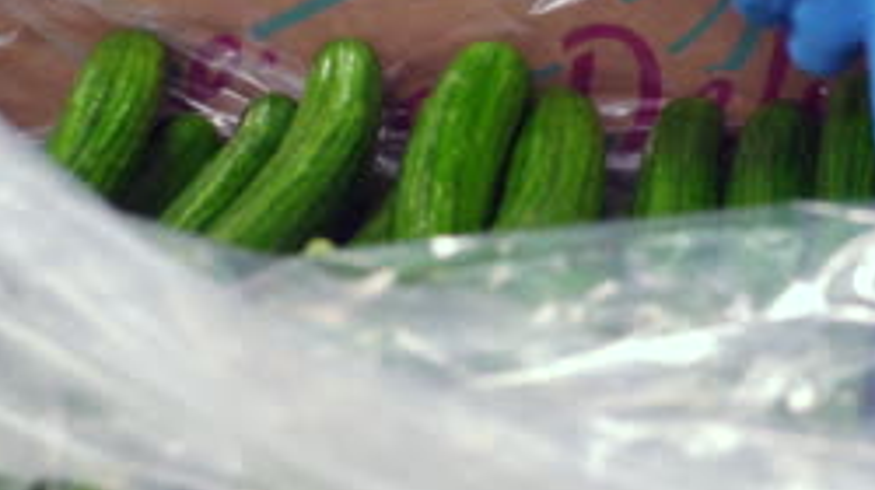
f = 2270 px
How far into the scene is the cucumber at <309, 155>, counting from the camera? Reply in plain English.
In this image, the depth of the cucumber at <309, 155> is roughly 78.9 cm.
